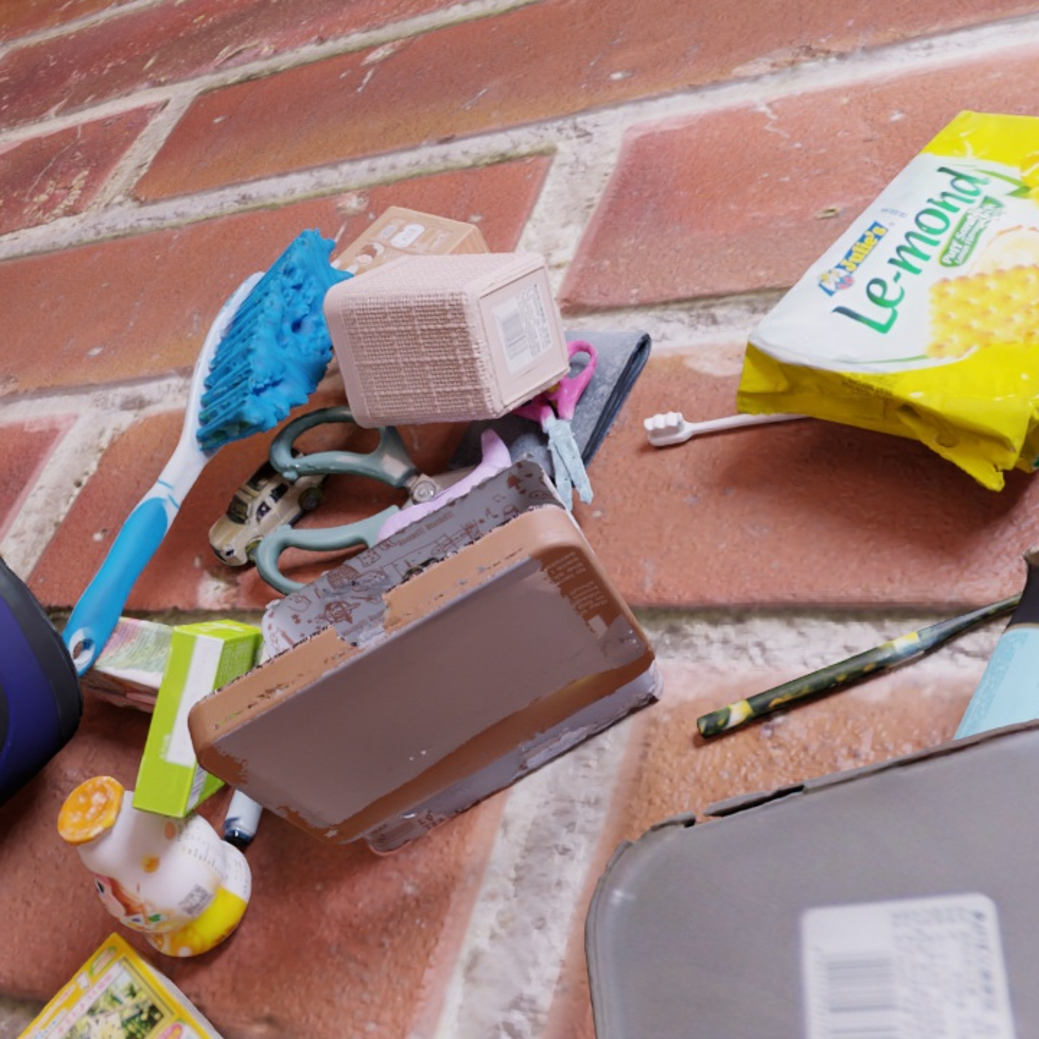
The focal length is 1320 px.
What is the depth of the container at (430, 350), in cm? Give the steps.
Edges: (330, 339), (565, 339)
Real size across the line of sight ~ 13.9 cm
Apparent size = 565 - 330 = 235 px
Depth = focal length * real size / apparent size = 1320 * 13.9 / 235 = 78.1 cm
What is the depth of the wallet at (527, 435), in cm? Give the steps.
Edges: (457, 469), (605, 331)
Real size across the line of sight ~ 12.6 cm
Apparent size = sqrt((605 - 457)**2 + (469 - 331)**2) = 202 px
Depth = focal length * real size / apparent size = 1320 * 12.6 / 202 = 82.3 cm
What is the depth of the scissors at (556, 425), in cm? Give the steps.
Edges: (573, 339), (566, 510)
Real size across the line of sight ~ 10.1 cm
Apparent size = sqrt((573 - 566)**2 + (510 - 339)**2) = 171 px
Depth = focal length * real size / apparent size = 1320 * 10.1 / 171 = 78.0 cm
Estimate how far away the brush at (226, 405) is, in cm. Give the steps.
Edges: (334, 241), (74, 673)
Real size across the line of sight ~ 31.0 cm
Apparent size = sqrt((334 - 74)**2 + (673 - 241)**2) = 504 px
Depth = focal length * real size / apparent size = 1320 * 31.0 / 504 = 81.2 cm
